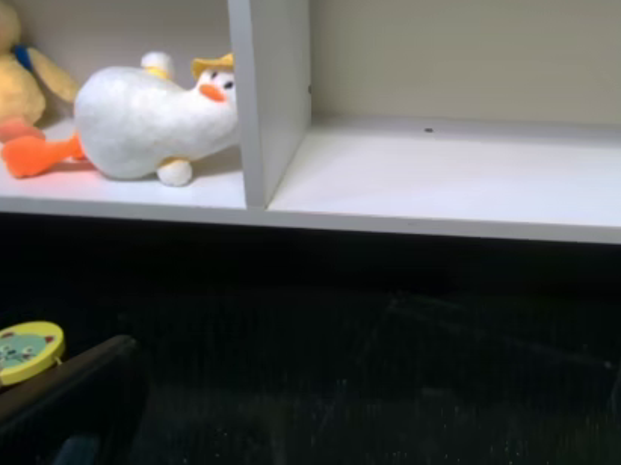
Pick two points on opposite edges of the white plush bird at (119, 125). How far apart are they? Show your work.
Physical span: about 7.2 cm
Opposite edges: (119, 177), (121, 69)
Span in pixels = sqrt((121 - 119)^2 + (177 - 69)^2) = 108 px
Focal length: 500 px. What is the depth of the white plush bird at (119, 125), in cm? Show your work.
Depth = focal length * physical span / span in pixels = 500 * 7.2 / 108 = 33.3 cm
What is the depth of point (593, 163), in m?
0.397
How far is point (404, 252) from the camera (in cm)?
42.6
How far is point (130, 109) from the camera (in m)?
0.312
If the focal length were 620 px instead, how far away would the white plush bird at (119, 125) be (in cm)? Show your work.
Depth = focal length * physical span / span in pixels = 620 * 7.2 / 108 = 41.3 cm
